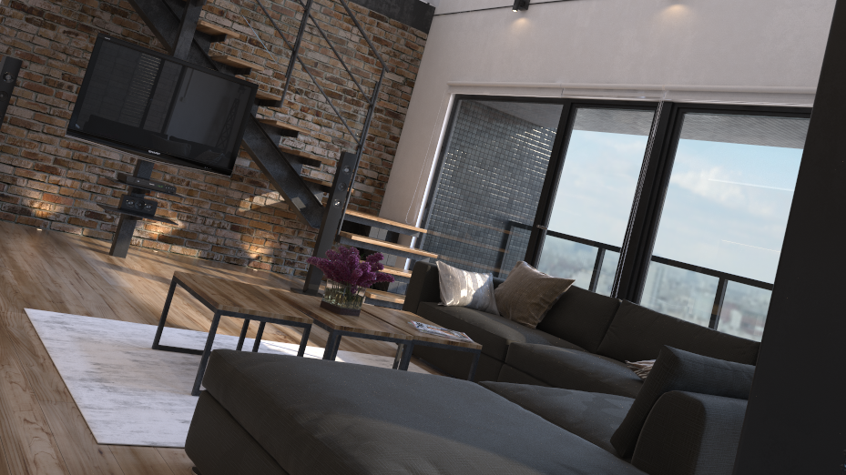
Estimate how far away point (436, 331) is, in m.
3.83
